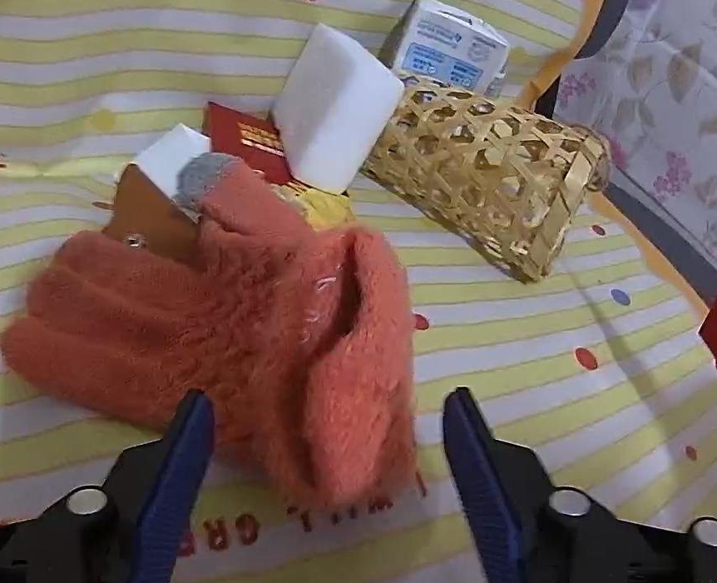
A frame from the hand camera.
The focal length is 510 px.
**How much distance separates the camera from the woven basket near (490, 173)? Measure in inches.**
9.6 in from the camera.

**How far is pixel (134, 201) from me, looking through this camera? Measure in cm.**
Maybe 19.3 cm.

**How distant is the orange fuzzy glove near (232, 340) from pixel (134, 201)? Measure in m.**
It comes to 0.090 m.

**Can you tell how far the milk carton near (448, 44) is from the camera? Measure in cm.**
Approximately 29.7 cm.

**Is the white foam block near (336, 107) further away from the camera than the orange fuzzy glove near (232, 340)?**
yes

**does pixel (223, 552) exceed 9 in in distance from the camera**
no

